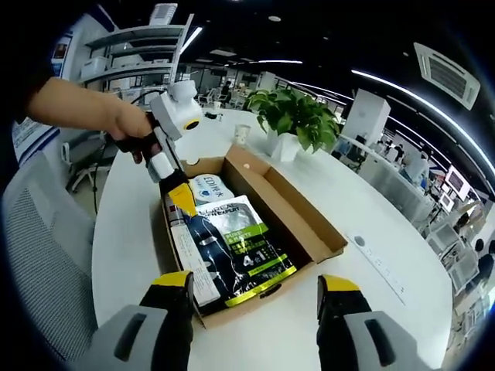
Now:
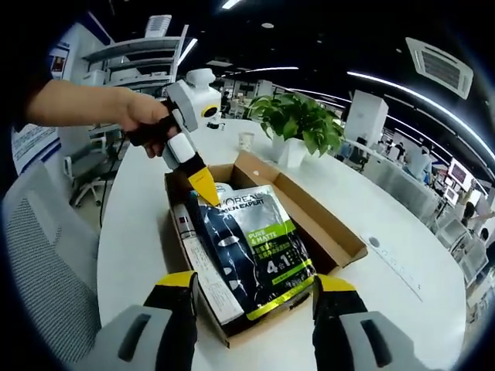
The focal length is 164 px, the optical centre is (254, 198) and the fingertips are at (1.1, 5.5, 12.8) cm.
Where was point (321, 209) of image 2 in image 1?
[307, 205]
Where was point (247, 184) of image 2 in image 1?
[235, 177]
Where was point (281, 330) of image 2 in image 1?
[257, 316]
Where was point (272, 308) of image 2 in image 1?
[250, 296]
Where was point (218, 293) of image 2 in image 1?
[199, 278]
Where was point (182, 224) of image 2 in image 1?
[172, 213]
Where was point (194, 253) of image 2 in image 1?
[180, 239]
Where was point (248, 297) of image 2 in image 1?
[226, 287]
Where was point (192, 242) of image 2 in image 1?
[179, 229]
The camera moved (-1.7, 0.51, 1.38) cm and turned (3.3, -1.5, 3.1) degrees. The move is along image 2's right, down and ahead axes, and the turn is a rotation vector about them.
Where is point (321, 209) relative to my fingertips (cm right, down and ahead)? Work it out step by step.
In image 1: (307, 205)
Lens distortion: small
Without the rotation = (307, 205) rotated by (-3.3, 1.5, -3.1) degrees = (313, 212)
Shift in x = 313 - 321 = -8 px, too small to triangulate
Depth ≈ 35.5 cm
Right of the camera ≈ 15.3 cm
Down from the camera ≈ 2.4 cm
From the fingertips = (right, down, depth) - fingertips = (15.3, 2.4, 35.5) - (1.1, 5.5, 12.8) = (14.2, -3.1, 22.7) cm
Would the fingertips close on that exact spot? no
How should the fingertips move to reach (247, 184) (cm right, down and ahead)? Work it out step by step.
In image 1: (235, 177)
Lens distortion: small
Without the rotation = (235, 177) rotated by (-3.3, 1.5, -3.1) degrees = (239, 188)
Shift in x = 239 - 247 = -8 px, too small to triangulate
Depth ≈ 31.9 cm
Right of the camera ≈ -1.5 cm
Down from the camera ≈ -2.8 cm
From the fingertips = (right, down, depth) - fingertips = (-1.5, -2.8, 31.9) - (1.1, 5.5, 12.8) = (-2.6, -8.3, 19.1) cm
Would the fingertips close on that exact spot? no
